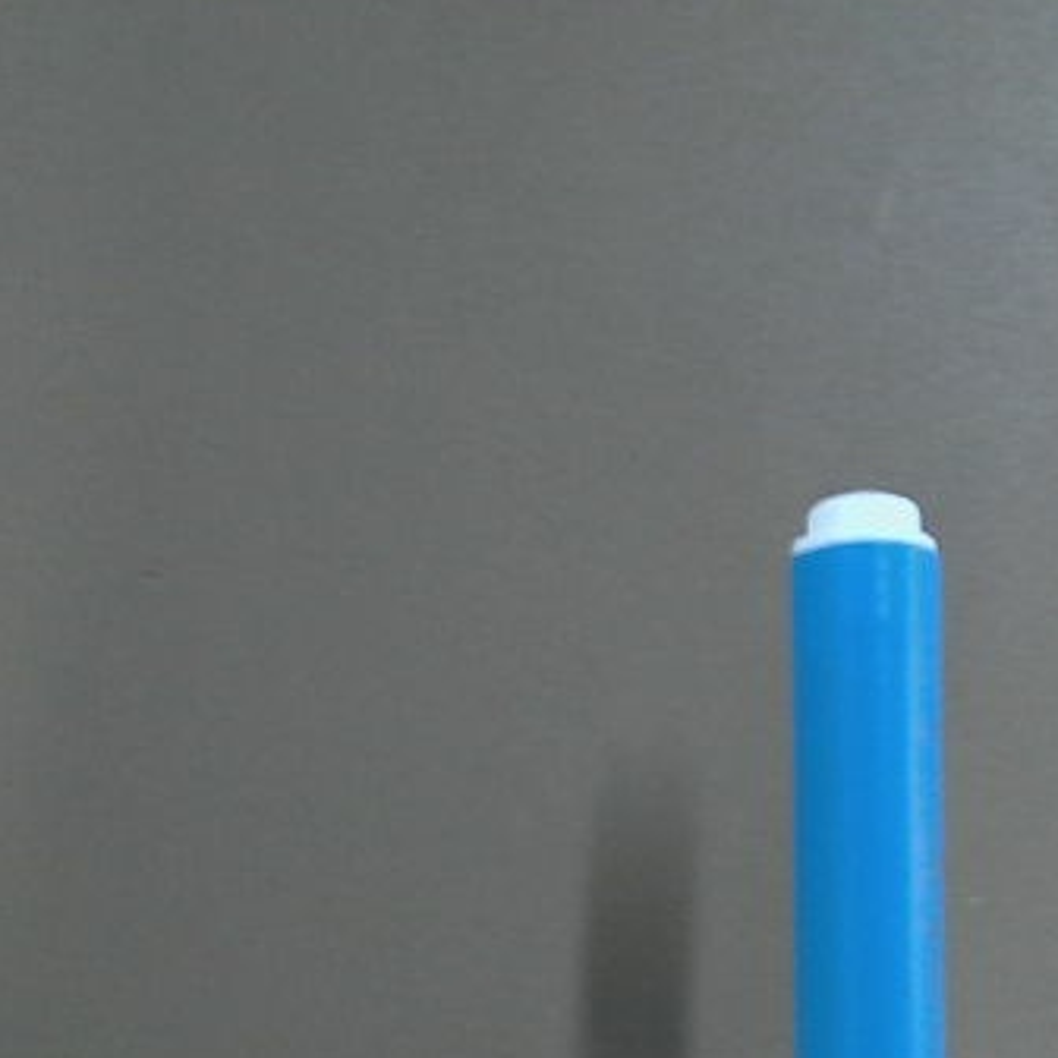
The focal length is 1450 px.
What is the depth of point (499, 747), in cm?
22.2
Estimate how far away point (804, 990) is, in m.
0.145
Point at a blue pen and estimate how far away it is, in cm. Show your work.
Pixel: (864, 558)
Edge pixels: (796, 997), (938, 996)
Span in pixels = sqrt((938 - 796)^2 + (997 - 996)^2) = 142 px
Real span: about 1.4 cm
Distance from the camera = focal length * real span / span in pixels = 1450 * 1.4 / 142 = 14.3 cm
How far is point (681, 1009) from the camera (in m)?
0.221
